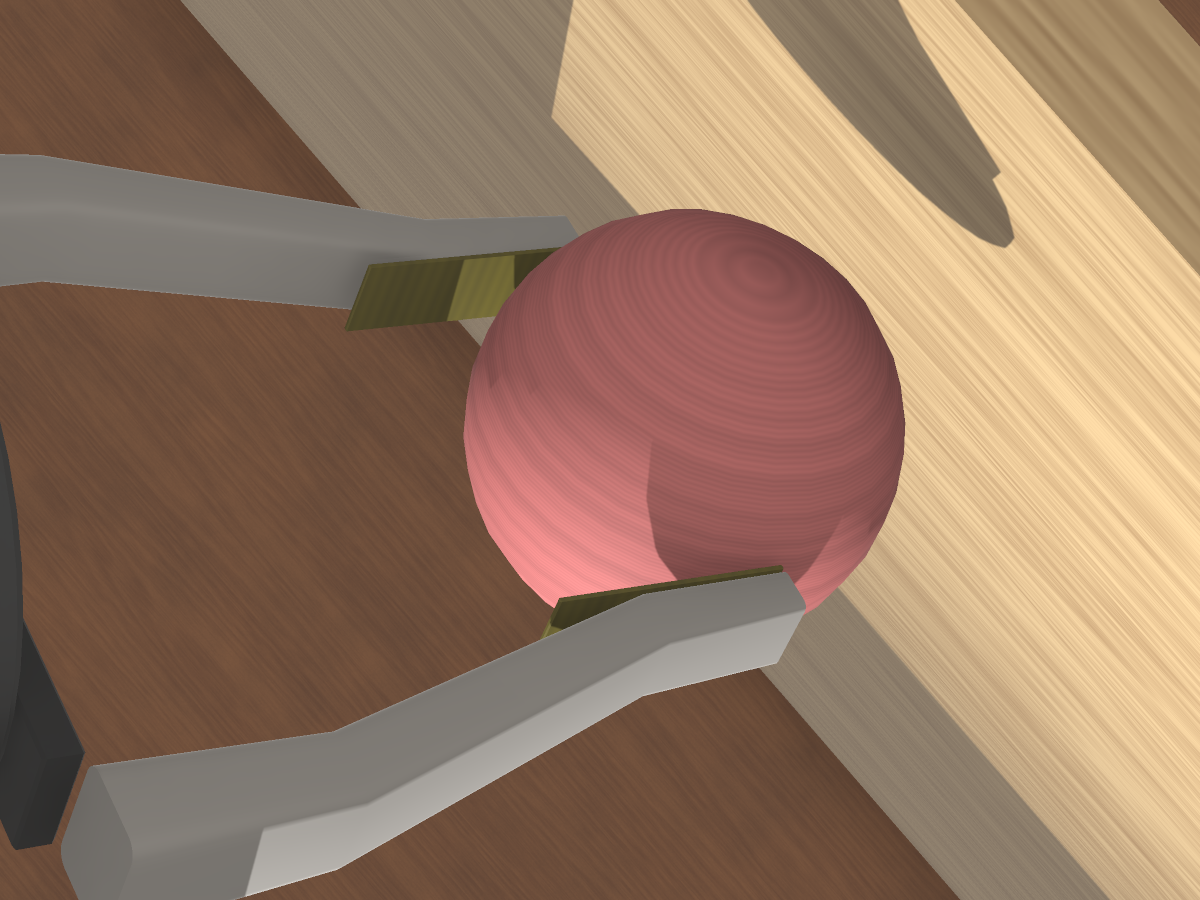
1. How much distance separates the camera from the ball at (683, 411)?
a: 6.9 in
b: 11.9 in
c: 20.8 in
c
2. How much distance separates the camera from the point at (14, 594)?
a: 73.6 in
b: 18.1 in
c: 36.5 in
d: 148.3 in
b
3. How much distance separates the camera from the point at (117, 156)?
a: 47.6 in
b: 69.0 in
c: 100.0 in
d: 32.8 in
b
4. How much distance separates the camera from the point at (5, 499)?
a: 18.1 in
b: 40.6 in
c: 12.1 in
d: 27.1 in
a
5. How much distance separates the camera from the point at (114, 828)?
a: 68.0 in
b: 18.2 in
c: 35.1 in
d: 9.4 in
b
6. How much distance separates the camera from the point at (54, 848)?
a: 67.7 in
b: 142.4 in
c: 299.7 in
a
